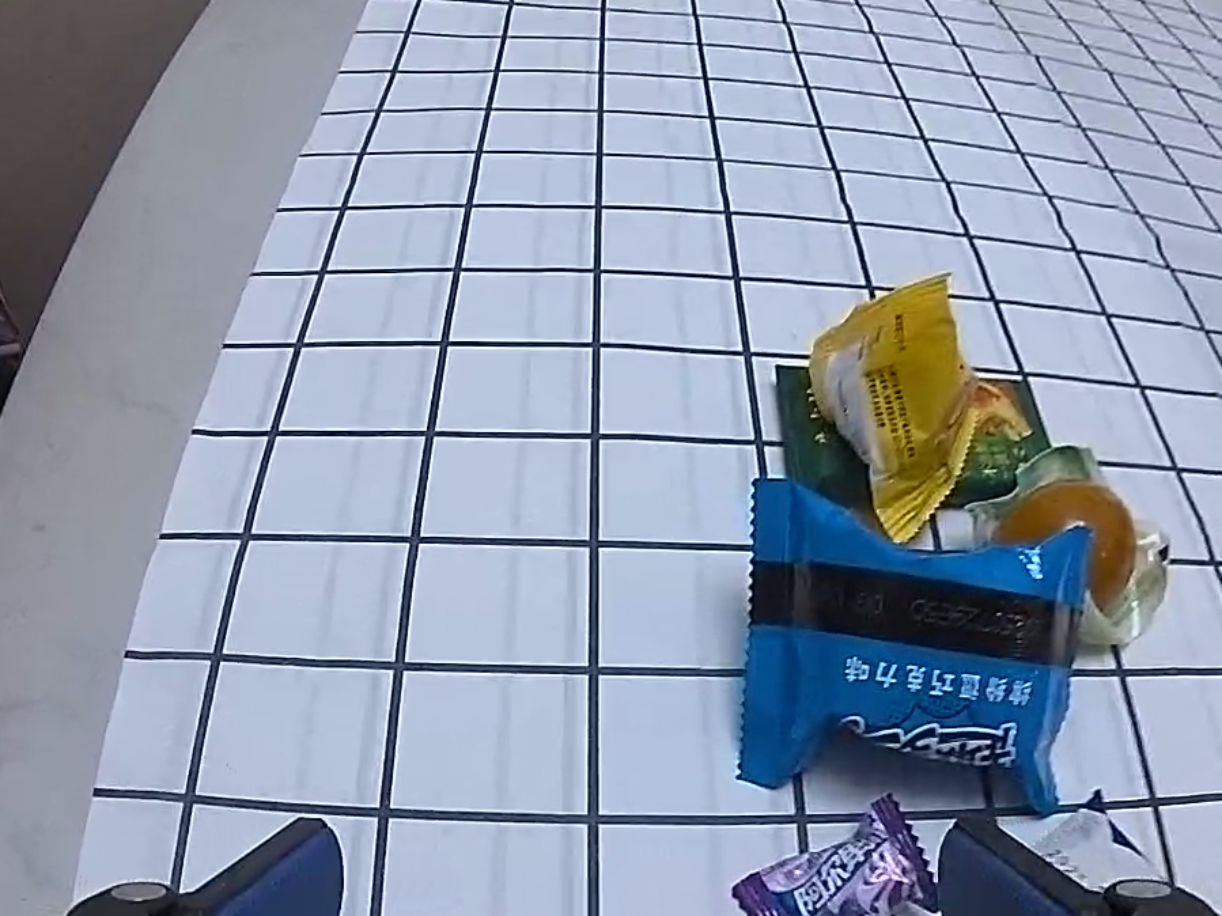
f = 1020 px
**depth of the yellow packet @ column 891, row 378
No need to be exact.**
The camera is 25 cm from the yellow packet @ column 891, row 378.

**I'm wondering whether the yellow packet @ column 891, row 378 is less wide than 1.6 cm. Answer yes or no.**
No.

